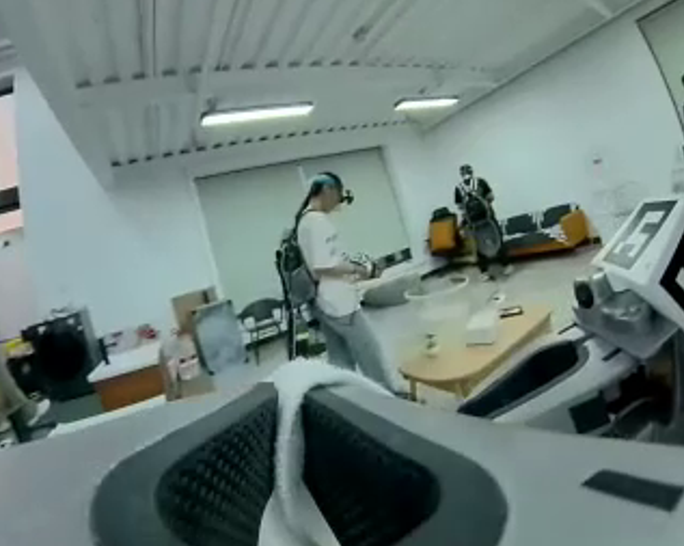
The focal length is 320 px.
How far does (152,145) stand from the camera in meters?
3.395

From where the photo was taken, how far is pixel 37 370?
2405 mm

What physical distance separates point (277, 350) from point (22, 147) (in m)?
4.338

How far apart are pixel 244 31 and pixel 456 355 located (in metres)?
2.643

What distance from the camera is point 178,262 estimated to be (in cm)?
393.7

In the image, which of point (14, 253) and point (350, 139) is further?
point (350, 139)

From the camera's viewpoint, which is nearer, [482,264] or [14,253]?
[14,253]

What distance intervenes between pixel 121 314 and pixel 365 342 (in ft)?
10.548

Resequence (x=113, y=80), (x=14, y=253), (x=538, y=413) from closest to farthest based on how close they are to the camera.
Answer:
(x=538, y=413)
(x=113, y=80)
(x=14, y=253)

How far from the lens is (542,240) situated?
4.424 meters

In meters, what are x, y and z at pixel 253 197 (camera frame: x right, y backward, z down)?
(-1.272, -4.511, -1.092)

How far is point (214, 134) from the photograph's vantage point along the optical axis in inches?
148.30

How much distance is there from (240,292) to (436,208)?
3.916 m

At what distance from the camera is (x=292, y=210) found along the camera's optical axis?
4798mm

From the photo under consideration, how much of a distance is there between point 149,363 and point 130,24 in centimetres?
219.5

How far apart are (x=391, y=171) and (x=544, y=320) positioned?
456.2 centimetres

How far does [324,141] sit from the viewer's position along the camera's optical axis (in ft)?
16.656

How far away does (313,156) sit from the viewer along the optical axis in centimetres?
498.4

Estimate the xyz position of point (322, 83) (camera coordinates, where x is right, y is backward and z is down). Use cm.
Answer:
(-15.3, -306.0, -198.1)

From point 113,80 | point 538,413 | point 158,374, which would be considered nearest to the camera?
point 538,413

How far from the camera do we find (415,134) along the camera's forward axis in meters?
6.062

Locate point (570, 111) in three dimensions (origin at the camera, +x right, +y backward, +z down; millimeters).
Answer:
(3218, -3788, -2067)
